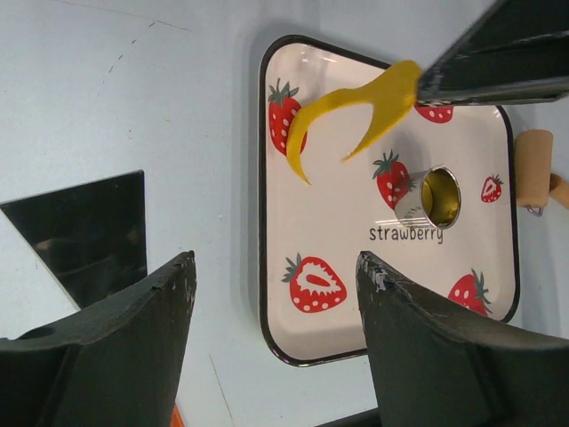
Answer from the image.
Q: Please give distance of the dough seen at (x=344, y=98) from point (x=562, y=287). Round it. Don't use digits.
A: Nineteen inches
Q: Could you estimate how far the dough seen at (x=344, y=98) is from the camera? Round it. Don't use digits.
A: Eleven inches
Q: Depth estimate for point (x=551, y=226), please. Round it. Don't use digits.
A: Twenty-two inches
